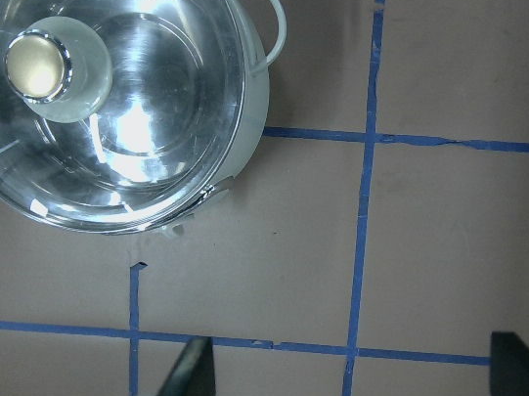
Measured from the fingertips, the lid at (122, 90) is 32 centimetres away.
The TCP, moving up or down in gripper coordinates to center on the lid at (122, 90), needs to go 11 centimetres up.
